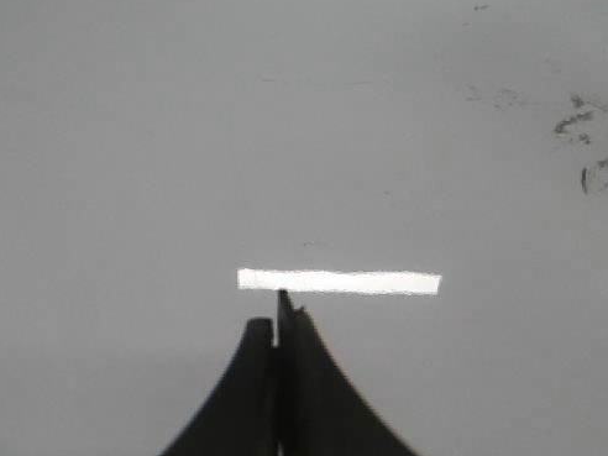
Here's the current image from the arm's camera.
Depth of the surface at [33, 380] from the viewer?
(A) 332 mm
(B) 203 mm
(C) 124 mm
(A)
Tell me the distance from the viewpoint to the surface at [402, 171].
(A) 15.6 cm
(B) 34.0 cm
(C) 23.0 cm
(B)
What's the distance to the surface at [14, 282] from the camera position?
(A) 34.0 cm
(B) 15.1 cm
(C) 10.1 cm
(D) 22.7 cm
(A)
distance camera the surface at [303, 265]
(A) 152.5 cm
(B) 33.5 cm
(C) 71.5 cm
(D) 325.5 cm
(B)
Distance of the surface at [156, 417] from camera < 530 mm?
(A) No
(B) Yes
(B)
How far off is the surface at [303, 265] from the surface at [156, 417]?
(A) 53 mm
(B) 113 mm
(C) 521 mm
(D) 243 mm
(B)
